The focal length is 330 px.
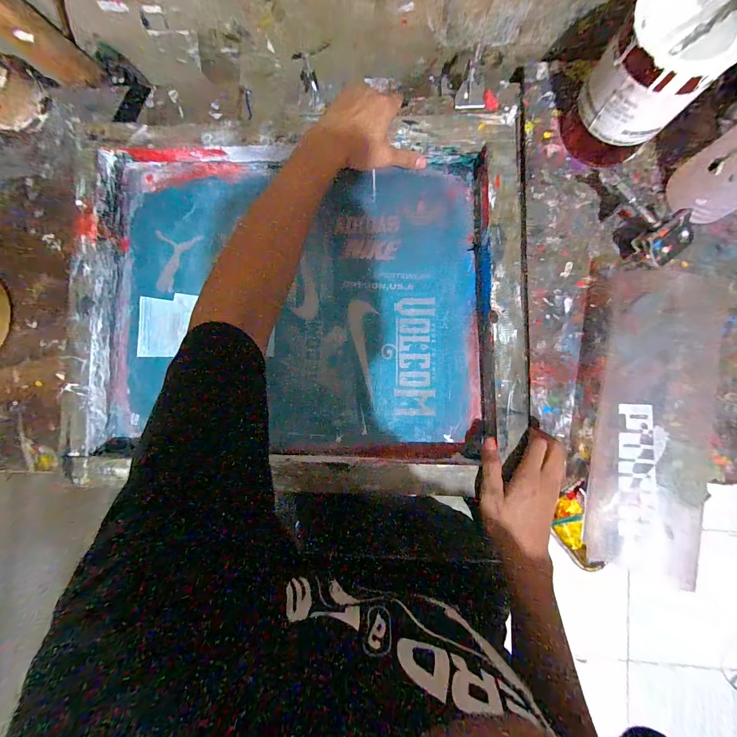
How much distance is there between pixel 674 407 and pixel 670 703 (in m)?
1.31

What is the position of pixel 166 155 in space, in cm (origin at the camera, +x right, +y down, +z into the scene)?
(-27.0, -28.5, 44.5)

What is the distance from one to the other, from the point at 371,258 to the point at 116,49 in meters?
0.49

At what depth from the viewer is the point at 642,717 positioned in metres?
1.04

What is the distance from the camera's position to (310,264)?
44.0 centimetres

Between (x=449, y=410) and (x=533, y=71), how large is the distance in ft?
1.59

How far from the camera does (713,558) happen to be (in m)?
1.10

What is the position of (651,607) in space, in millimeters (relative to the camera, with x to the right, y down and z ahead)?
(935, 791, 1100)

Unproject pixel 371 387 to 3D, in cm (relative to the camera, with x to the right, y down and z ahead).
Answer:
(0.5, 2.6, 44.3)

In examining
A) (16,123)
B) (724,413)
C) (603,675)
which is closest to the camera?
(724,413)

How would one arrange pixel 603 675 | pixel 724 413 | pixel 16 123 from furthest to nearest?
pixel 603 675
pixel 16 123
pixel 724 413

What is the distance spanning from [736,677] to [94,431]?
6.011 ft

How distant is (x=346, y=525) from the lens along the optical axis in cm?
38.5

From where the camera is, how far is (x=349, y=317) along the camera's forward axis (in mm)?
451

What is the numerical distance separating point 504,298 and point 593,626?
1226 millimetres

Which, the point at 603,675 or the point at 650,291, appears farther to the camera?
the point at 603,675

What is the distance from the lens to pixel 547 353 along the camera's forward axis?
437 millimetres

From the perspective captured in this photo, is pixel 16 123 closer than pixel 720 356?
No

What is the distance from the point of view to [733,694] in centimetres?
102.5

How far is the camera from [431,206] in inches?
18.11

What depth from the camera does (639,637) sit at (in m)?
1.09

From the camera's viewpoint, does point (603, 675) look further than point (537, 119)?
Yes

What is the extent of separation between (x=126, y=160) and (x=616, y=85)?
23.96 inches
